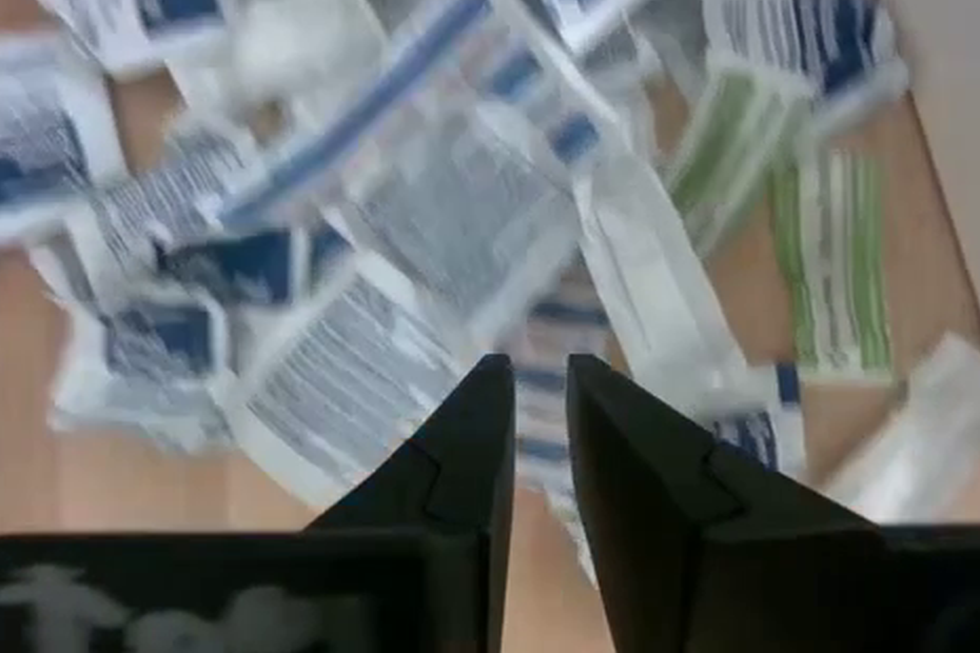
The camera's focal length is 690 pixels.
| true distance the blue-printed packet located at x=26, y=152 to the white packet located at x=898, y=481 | 222 mm |
